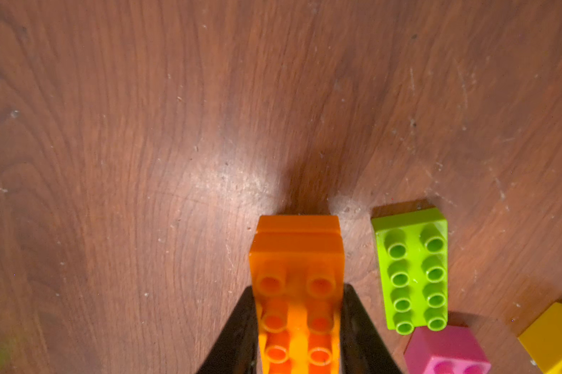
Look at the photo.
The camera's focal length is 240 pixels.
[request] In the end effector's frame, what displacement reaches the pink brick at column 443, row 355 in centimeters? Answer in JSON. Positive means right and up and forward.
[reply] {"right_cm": 7.3, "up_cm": -5.3, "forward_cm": 0.9}
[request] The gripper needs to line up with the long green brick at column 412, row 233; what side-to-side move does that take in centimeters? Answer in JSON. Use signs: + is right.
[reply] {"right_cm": 4.9}
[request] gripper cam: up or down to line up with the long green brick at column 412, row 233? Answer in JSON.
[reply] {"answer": "up"}
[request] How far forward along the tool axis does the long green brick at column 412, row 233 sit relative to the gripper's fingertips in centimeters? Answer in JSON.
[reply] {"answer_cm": 2.2}
